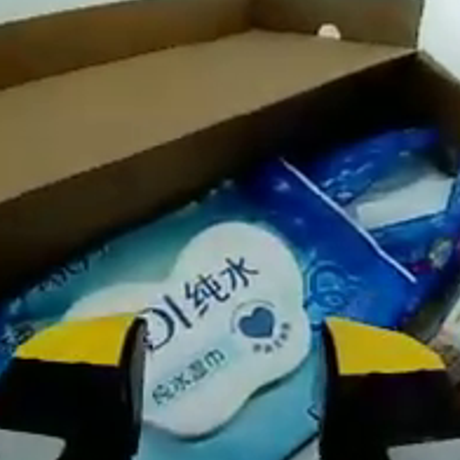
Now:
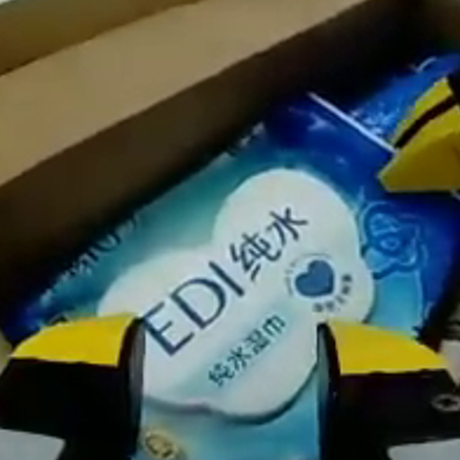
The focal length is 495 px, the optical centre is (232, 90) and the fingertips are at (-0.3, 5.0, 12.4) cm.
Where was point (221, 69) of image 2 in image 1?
[223, 119]
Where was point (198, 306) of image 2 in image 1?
[150, 332]
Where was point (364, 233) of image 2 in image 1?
[310, 288]
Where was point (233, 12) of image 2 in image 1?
[227, 65]
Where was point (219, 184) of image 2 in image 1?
[184, 227]
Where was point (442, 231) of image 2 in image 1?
[383, 297]
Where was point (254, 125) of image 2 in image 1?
[225, 179]
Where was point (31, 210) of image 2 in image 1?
[18, 227]
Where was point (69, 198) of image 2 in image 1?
[55, 220]
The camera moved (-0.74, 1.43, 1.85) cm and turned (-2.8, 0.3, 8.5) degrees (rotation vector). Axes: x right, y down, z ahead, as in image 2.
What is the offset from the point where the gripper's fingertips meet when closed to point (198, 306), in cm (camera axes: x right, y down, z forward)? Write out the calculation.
Same point in image 1: (150, 332)
Lens distortion: too large to triangulate
Estimated depth ≈ 15.9 cm
Right of the camera ≈ -1.2 cm
Down from the camera ≈ 7.5 cm
From the fingertips = (right, down, depth) - fingertips = (-1.2, 7.5, 15.9) - (-0.3, 5.0, 12.4) = (-0.9, 2.5, 3.5) cm
If I closed now, would that point be between the fingertips? no
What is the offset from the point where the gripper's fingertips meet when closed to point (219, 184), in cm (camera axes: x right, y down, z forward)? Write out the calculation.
Same point in image 1: (184, 227)
Lens distortion: too large to triangulate
Estimated depth ≈ 19.6 cm
Right of the camera = (x - centre x) × depth / focal length = (219 - 232) × 19.6 / 495 = -0.5 cm
Down from the camera = (y - centre y) × depth / focal length = (184 - 90) × 19.6 / 495 = 3.7 cm
From the fingertips = (right, down, depth) - fingertips = (-0.5, 3.7, 19.6) - (-0.3, 5.0, 12.4) = (-0.2, -1.3, 7.2) cm
If I closed now, would that point be between the fingertips? no
